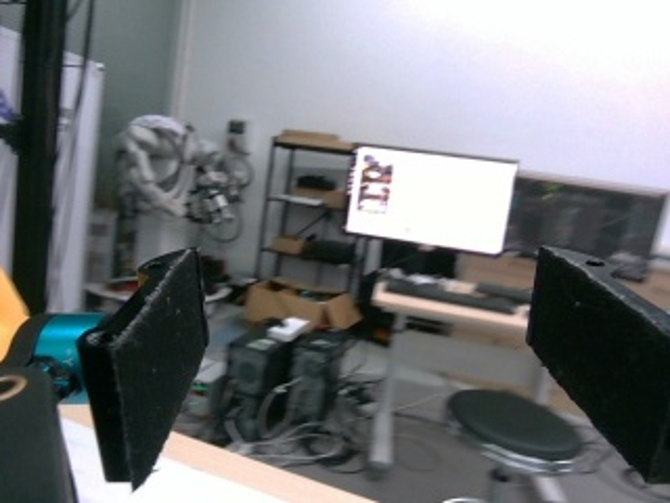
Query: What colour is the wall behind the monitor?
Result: White or pale grey.
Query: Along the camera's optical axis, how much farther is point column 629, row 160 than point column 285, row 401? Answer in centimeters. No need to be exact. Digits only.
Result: 90
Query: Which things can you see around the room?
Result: I can see a monitor, a desk, a keyboard, a stool, a shelving unit, cardboard boxes, computer towers, cables and a robot arm.
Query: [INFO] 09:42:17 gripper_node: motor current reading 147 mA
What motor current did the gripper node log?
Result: 147 mA.
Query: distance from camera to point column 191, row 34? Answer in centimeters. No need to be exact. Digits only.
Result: 362
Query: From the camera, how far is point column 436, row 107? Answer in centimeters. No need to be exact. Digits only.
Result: 304
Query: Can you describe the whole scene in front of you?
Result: I'm looking across a cluttered lab or workshop from between two dark gripper fingers. There's a desk with a lit screen and a round seat near it, and shelves against the wall with a robot arm to their left. Computer towers and tangled cables sit on the floor in the middle.
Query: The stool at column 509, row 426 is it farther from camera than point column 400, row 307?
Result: no
